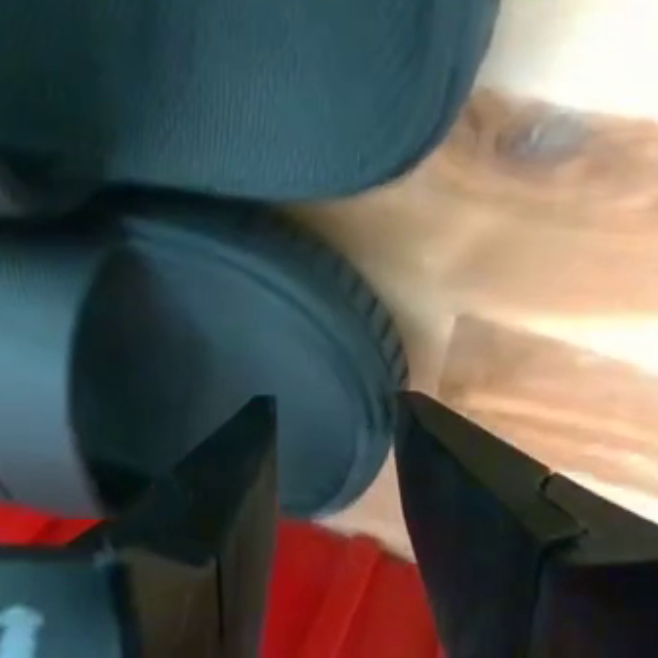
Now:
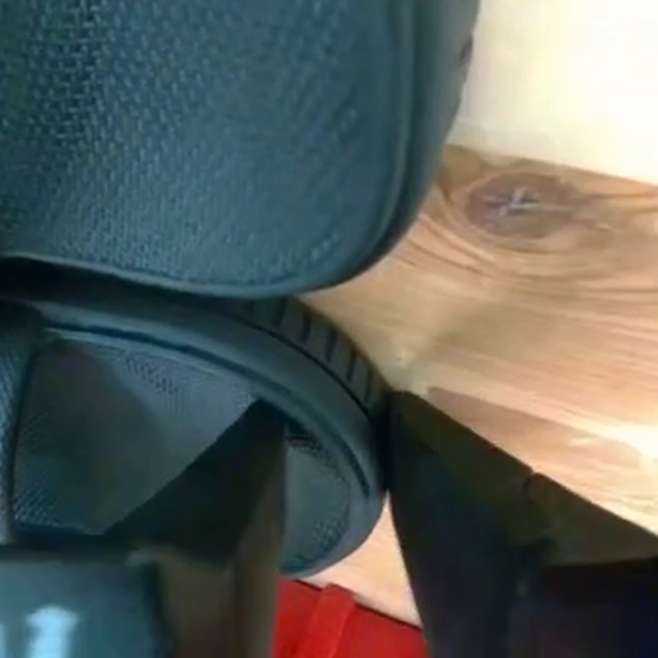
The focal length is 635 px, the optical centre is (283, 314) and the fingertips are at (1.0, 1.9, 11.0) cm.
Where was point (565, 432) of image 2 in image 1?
[565, 349]
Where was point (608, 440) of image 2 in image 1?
[604, 357]
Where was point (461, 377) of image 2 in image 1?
[479, 294]
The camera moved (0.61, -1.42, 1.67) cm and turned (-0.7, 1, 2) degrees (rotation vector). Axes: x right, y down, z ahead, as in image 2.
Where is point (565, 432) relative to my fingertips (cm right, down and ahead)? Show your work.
Match in image 1: (565, 349)
Lens distortion: small
Corrected for the turn = (565, 349) rotated by (0.7, -1, -2) degrees = (553, 331)
Shift in y = 331 - 432 = -101 px
Pixels from centre = 331 - 314 = 17 px
Depth = (focal length × move down - pixels from centre × move ahead) / shift = (635 × (-1.42) - 17 × 1.67) / (-101) = (-901.7 - 28.39) / (-101) = -930.09 / (-101) = 9.2 cm
Right of the camera = (x - centre x) × depth / focal length = (565 - 283) × 9.2 / 635 = 4.1 cm
Down from the camera = (y - centre y) × depth / focal length = (432 - 314) × 9.2 / 635 = 1.7 cm
Offset = (right, down, depth) - fingertips = (4.1, 1.7, 9.2) - (1.0, 1.9, 11.0) = (3.1, -0.2, -1.8) cm
Would the fingertips close on that exact spot? maybe
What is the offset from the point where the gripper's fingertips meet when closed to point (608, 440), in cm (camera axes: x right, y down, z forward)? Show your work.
Match in image 1: (604, 357)
Lens distortion: small
Corrected for the turn = (604, 357) rotated by (0.7, -1, -2) degrees = (591, 338)
Shift in y = 338 - 440 = -102 px
Pixels from centre = 338 - 314 = 24 px
Depth = (focal length × move down - pixels from centre × move ahead) / shift = (635 × (-1.42) - 24 × 1.67) / (-102) = (-901.7 - 40.08) / (-102) = -941.78 / (-102) = 9.2 cm
Right of the camera = (x - centre x) × depth / focal length = (608 - 283) × 9.2 / 635 = 4.7 cm
Down from the camera = (y - centre y) × depth / focal length = (440 - 314) × 9.2 / 635 = 1.8 cm
Offset = (right, down, depth) - fingertips = (4.7, 1.8, 9.2) - (1.0, 1.9, 11.0) = (3.7, -0.1, -1.8) cm
Would the fingertips close on that exact spot? maybe
